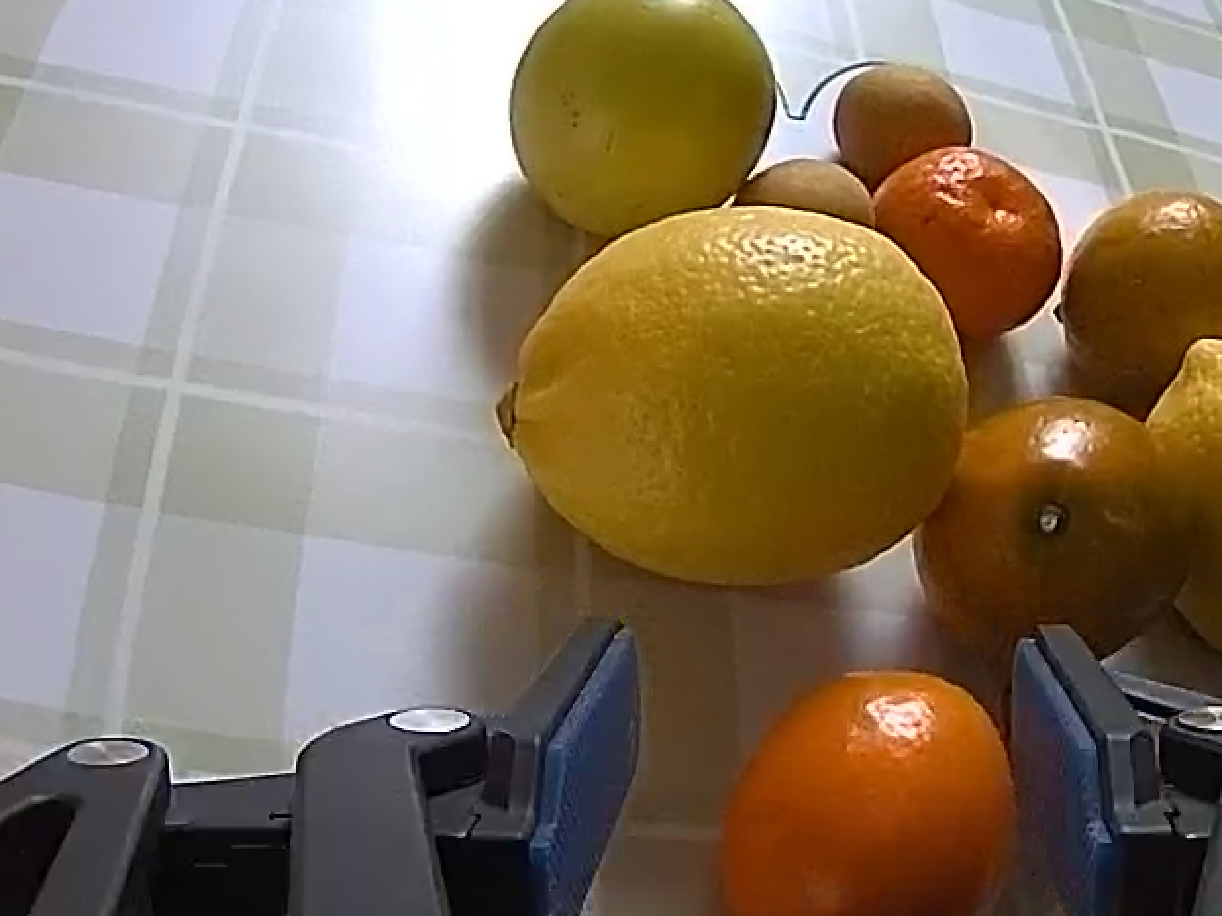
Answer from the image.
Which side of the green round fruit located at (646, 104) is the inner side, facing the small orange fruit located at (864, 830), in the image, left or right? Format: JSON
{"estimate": "right"}

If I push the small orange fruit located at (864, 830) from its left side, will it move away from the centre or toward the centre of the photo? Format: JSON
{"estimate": "away from the centre"}

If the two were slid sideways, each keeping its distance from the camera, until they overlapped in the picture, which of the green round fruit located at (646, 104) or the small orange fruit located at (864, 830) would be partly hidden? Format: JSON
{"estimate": "the green round fruit"}

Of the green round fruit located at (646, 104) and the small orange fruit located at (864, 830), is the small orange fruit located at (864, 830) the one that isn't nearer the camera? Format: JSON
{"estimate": "no"}

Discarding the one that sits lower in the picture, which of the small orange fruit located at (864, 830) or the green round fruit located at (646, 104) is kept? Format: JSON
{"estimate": "the green round fruit"}

